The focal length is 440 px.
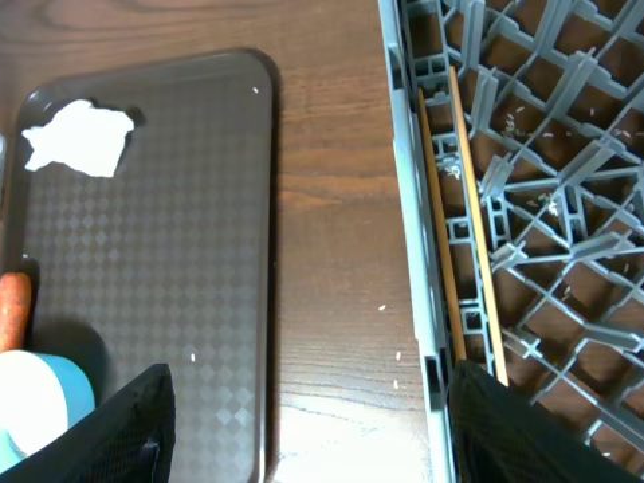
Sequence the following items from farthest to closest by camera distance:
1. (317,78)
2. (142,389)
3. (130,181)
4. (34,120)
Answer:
1. (34,120)
2. (130,181)
3. (317,78)
4. (142,389)

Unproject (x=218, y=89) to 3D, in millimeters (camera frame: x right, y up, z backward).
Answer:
(-100, 147, -417)

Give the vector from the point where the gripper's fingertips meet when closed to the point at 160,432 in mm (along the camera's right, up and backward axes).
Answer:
(-32, -5, 6)

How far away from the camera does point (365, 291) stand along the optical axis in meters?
0.36

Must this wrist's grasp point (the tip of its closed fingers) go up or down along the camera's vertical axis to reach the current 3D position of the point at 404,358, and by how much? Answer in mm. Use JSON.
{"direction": "down", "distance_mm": 58}

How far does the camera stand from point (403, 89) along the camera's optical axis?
10.35 inches

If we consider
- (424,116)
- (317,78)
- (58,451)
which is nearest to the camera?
(58,451)

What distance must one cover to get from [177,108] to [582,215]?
1.196 ft

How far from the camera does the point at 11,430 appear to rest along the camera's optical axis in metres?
0.41

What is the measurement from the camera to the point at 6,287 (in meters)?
0.42

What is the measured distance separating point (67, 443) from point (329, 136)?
0.34 meters

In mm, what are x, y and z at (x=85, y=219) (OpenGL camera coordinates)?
(-242, 23, -440)

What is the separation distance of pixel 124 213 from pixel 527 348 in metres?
0.37

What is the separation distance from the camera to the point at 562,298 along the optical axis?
314 millimetres

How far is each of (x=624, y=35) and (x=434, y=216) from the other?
7.30 inches

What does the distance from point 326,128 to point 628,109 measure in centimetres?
22.5

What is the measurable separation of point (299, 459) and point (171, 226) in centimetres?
23.7

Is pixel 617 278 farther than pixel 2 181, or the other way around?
pixel 2 181

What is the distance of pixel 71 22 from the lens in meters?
0.48

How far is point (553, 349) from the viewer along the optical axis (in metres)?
0.31

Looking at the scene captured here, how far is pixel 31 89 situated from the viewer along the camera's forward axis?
48.4 cm

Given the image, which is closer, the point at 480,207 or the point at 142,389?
the point at 142,389

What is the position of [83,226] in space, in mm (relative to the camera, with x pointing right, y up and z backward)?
(-243, 16, -440)

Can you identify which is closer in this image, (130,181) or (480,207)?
(480,207)

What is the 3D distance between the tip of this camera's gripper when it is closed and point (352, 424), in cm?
27.6

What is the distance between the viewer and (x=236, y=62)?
412 mm

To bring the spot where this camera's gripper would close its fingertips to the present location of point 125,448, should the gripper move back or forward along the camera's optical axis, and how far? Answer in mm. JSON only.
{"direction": "back", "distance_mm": 21}
